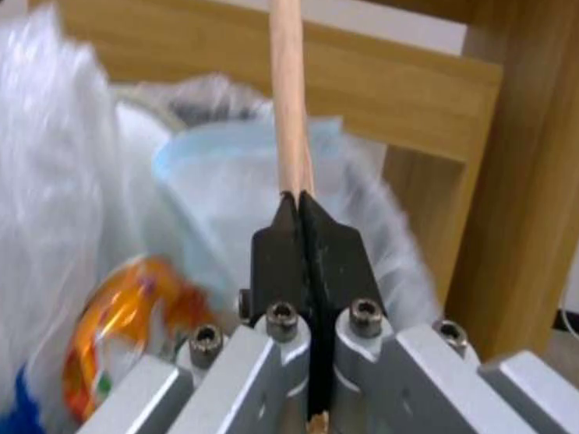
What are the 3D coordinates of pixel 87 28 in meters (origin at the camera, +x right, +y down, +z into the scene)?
(-0.251, -0.176, 0.457)

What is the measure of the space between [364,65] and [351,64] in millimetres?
16

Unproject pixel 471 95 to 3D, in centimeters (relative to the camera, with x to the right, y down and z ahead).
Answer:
(22.3, -11.2, 48.2)

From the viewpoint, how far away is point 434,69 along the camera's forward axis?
0.47 m

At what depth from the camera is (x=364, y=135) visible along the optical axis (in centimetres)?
48.3

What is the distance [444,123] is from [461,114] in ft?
0.07

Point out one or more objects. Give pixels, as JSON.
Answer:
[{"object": "stick", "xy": [289, 72]}]

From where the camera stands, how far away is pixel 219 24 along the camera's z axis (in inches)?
17.65

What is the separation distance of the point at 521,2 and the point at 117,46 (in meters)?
0.60

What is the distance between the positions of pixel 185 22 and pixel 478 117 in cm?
36.9

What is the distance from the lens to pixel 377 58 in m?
0.47

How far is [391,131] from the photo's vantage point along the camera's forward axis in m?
0.48

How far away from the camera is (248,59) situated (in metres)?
0.46

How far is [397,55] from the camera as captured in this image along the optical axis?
46.5cm

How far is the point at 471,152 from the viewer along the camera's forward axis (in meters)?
0.49
